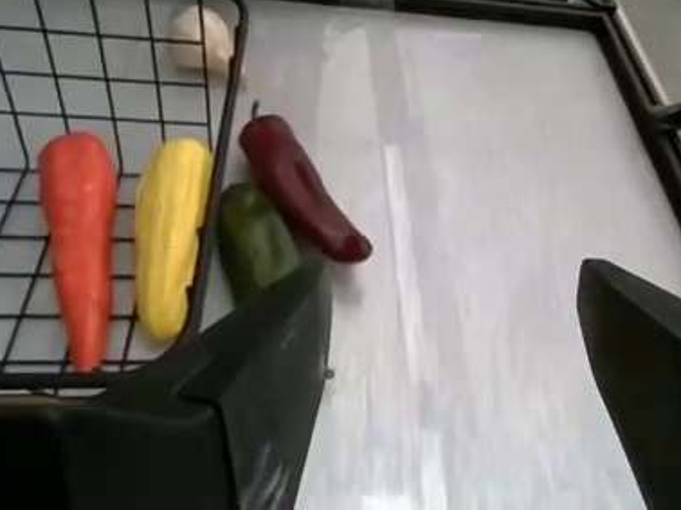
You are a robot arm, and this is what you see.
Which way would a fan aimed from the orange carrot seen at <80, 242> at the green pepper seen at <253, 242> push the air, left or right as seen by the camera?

Right.

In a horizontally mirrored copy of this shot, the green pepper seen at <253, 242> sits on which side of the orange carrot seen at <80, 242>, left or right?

Left.

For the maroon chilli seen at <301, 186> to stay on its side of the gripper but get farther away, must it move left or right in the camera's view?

Left.

